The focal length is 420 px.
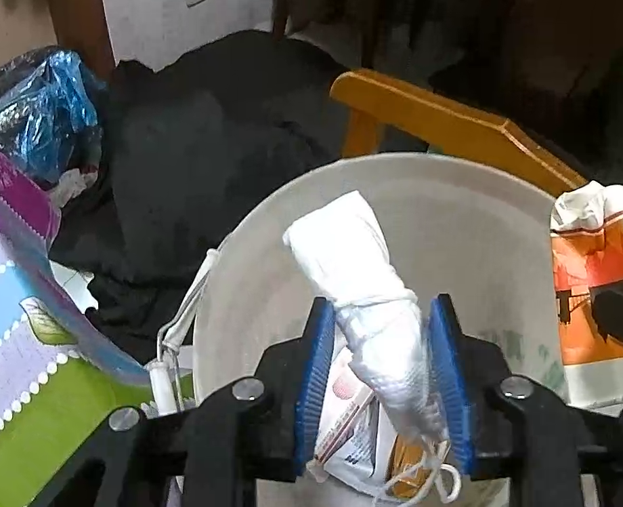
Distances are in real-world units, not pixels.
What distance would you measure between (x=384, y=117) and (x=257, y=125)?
56.4 centimetres

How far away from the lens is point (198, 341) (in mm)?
186

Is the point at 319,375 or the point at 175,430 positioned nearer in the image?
the point at 175,430

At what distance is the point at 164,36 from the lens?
1063 mm

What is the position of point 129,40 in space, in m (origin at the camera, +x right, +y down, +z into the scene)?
(-0.534, -0.566, 0.970)

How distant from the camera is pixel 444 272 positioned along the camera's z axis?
0.310 metres

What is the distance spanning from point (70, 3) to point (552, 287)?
124.7 cm

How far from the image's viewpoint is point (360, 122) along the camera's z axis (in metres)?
0.346

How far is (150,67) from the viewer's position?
1090mm

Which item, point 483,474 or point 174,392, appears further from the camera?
point 174,392

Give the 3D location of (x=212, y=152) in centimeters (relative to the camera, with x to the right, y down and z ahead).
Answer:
(-19.8, -19.4, 78.8)

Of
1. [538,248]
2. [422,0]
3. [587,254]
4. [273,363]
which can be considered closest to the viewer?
[273,363]

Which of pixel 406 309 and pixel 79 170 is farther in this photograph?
pixel 79 170

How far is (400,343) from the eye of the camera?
118 millimetres

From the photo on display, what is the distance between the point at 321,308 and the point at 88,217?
3.182 ft

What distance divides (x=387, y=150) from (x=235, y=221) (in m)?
0.436

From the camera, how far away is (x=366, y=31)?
3.714 feet

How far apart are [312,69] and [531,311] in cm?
97.6

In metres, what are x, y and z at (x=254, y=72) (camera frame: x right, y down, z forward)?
(-0.165, -0.477, 1.032)

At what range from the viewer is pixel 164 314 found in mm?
755

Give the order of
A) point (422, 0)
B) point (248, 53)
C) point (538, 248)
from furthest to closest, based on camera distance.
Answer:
point (422, 0)
point (248, 53)
point (538, 248)

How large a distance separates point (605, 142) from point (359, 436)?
3.617 feet

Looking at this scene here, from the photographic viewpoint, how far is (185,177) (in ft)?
2.546
